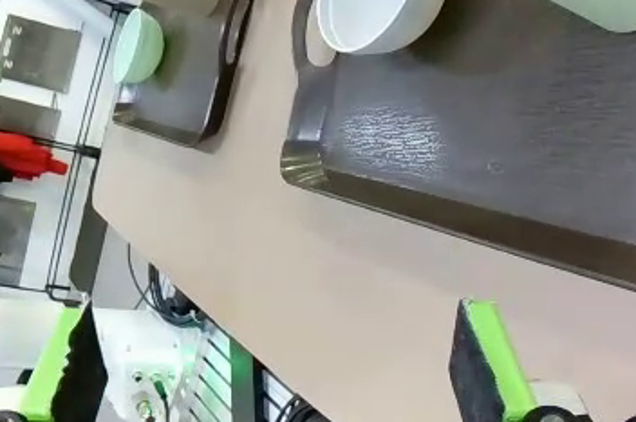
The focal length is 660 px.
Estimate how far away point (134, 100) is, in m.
1.018
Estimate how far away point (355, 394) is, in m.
0.432
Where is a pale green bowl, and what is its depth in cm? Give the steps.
Location: (140, 49)
Endpoints: (129, 84), (149, 16)
Span in pixels = √((149 − 129)² + (84 − 16)²) = 71 px
True span ≈ 10.1 cm
Depth = focal length × true span / span in pixels = 660 × 10.1 / 71 = 93.9 cm
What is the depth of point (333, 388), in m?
0.456
